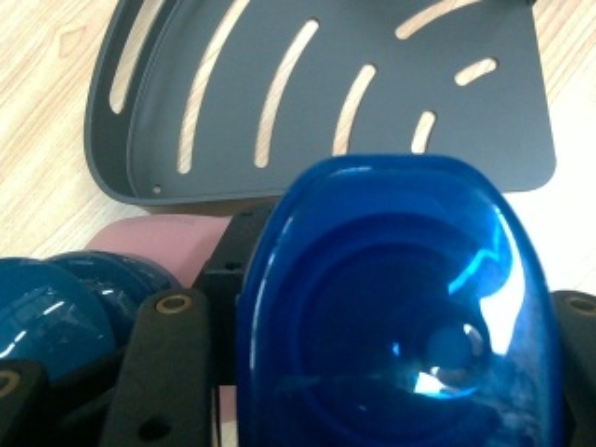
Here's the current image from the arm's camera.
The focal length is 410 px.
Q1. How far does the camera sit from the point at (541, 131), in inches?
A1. Maybe 8.1 in.

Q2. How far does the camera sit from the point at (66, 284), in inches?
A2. Maybe 2.6 in.

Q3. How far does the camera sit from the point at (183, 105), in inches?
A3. Maybe 8.6 in.

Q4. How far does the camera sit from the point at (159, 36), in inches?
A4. Maybe 8.6 in.

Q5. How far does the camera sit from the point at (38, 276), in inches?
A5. Maybe 2.6 in.

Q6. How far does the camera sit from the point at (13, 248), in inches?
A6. Maybe 8.4 in.

